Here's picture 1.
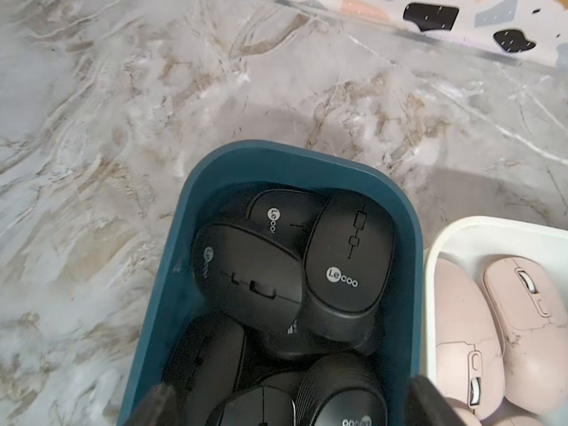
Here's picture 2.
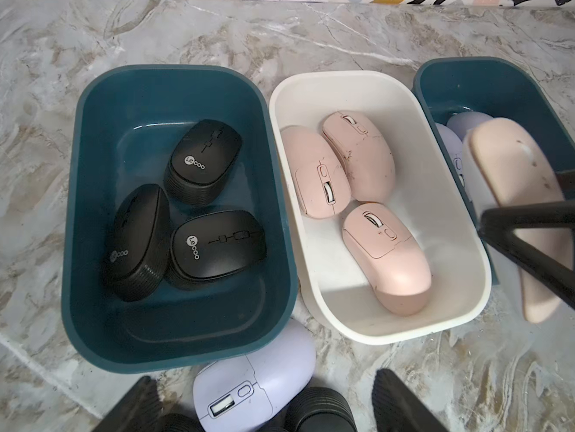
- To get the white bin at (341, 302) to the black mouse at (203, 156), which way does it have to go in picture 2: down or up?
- Up.
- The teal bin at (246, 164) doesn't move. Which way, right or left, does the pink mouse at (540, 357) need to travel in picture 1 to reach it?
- Left.
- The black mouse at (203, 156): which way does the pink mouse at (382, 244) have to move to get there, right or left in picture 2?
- Left.
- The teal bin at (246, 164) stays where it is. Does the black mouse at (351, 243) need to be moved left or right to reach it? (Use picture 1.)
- Left.
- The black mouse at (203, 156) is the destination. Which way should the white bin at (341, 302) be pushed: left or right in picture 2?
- Left.
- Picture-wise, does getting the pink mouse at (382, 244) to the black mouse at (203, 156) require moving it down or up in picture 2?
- Up.
